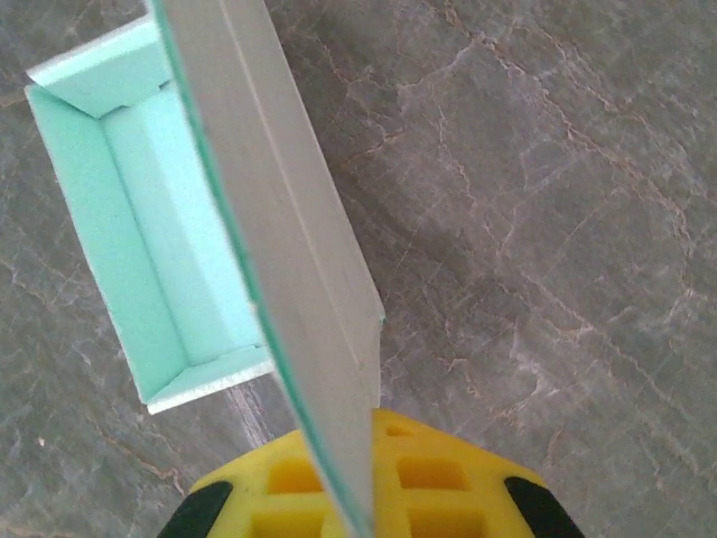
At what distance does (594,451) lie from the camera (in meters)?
0.20

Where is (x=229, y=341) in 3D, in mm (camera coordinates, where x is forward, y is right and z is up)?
(214, -65, -37)

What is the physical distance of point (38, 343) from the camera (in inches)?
9.51

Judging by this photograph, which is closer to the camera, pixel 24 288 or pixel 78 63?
pixel 78 63

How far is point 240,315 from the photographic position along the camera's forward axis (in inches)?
8.45

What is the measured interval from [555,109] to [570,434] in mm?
147

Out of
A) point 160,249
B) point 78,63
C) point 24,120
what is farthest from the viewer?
point 24,120

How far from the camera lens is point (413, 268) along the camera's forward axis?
20.7 cm

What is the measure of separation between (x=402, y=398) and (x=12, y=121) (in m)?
0.26

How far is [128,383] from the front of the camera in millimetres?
233

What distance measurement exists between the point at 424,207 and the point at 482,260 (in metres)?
0.04

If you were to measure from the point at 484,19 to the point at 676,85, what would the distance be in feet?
0.29

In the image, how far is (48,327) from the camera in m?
0.24

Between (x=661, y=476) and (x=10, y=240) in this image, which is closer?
(x=661, y=476)

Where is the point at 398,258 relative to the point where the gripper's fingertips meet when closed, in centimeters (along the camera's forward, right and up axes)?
(11.4, 1.6, 3.9)

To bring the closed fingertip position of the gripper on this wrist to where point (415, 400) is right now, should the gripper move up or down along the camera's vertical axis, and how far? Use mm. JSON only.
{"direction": "down", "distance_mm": 29}

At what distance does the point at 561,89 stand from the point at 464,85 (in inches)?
1.68

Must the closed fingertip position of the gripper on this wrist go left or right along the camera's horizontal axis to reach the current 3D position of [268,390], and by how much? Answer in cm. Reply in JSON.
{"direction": "left", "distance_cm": 4.8}

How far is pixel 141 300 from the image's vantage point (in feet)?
0.66

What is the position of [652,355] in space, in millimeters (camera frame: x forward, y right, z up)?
(191, 128, -40)

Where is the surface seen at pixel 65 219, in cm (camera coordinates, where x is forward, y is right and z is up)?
(23.6, -16.2, 2.5)

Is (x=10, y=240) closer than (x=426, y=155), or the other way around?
(x=426, y=155)

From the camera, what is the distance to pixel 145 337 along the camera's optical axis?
0.20 m

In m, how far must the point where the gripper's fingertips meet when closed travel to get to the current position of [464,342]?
0.12

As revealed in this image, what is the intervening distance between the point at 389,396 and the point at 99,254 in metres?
0.15

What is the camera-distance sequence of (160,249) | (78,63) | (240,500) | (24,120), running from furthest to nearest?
(24,120) → (160,249) → (78,63) → (240,500)

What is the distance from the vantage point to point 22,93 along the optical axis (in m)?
0.24
